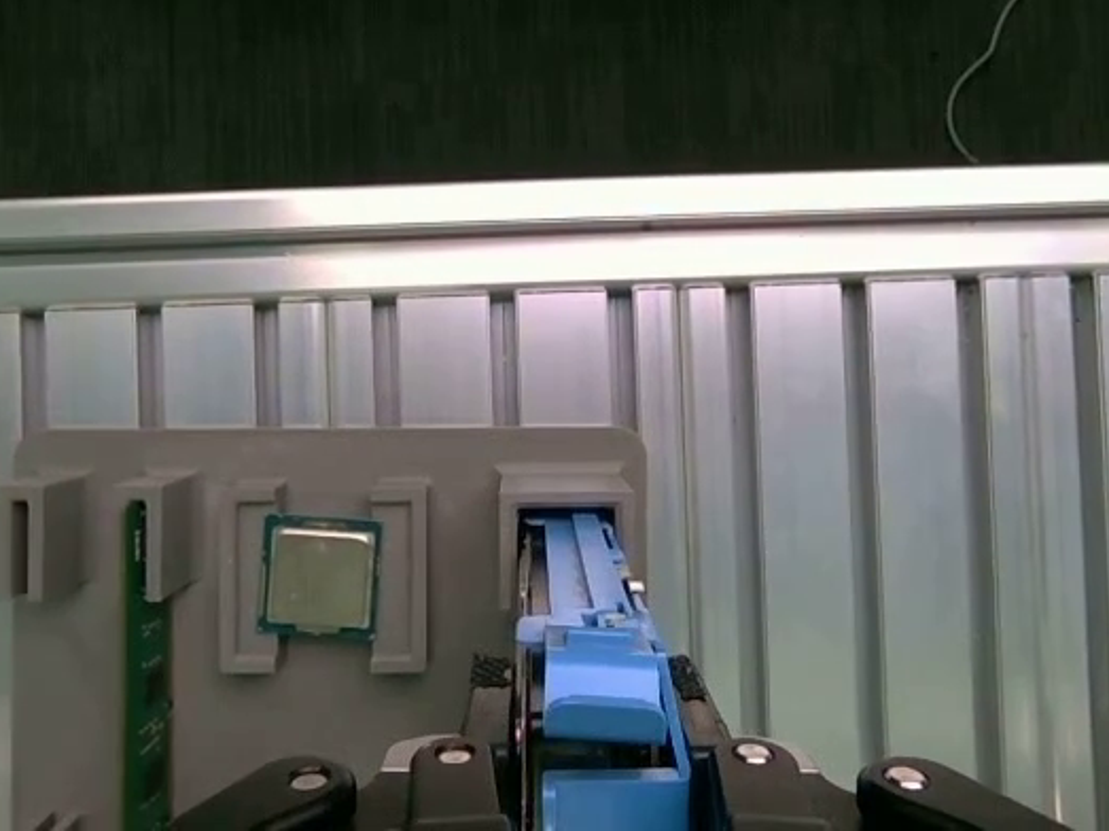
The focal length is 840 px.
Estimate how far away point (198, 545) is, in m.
0.27
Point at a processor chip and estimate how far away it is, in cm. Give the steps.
Location: (321, 579)
Edges: (262, 573), (379, 581)
Size in pixels = sqrt((379 - 262)**2 + (581 - 573)**2) = 117 px
Actual size ~ 3.6 cm
Distance from the camera = focal length * actual size / size in pixels = 840 * 3.6 / 117 = 25.8 cm
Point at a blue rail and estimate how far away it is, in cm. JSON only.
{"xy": [590, 651], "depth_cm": 13.5}
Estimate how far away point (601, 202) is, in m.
0.28
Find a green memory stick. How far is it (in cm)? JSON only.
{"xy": [136, 664], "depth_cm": 25.1}
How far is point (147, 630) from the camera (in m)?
0.26
